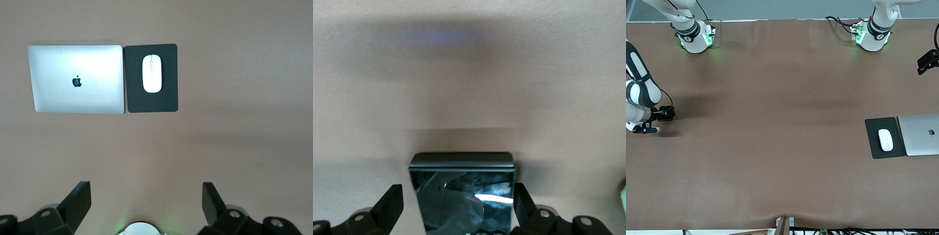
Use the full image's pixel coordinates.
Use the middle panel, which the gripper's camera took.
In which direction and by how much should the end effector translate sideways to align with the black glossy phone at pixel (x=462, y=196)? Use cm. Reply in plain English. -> Centering the tool tip on the black glossy phone at pixel (x=462, y=196) calls for a sideways translation of 0.5cm right.
